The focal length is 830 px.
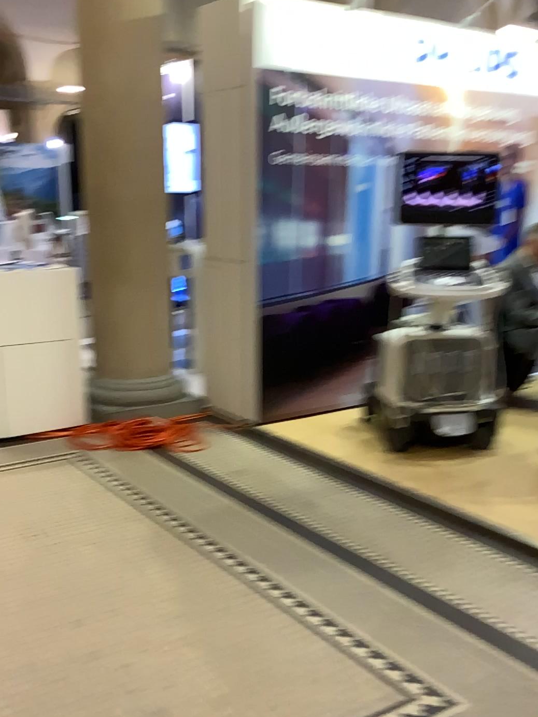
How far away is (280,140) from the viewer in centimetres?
488

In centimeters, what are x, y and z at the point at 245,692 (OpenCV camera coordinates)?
(-7, 98, 238)

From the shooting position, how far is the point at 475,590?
3.01 meters

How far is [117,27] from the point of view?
16.4ft

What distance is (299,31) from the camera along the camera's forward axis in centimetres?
487

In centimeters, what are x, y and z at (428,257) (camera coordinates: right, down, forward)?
(86, -55, 452)

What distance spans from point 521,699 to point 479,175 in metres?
2.93

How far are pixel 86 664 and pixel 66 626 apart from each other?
0.26 m

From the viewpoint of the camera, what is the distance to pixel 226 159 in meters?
4.91

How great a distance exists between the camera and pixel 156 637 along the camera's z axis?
106 inches

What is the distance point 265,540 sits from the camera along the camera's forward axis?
136 inches

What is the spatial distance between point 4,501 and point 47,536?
496 mm

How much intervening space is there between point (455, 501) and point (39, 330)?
2.60 m

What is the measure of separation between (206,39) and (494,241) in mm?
2001

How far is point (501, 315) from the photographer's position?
14.6 feet

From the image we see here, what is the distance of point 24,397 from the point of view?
489cm

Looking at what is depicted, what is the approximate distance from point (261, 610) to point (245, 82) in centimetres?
306

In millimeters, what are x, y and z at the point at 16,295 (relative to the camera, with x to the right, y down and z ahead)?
(-1464, -362, 4785)
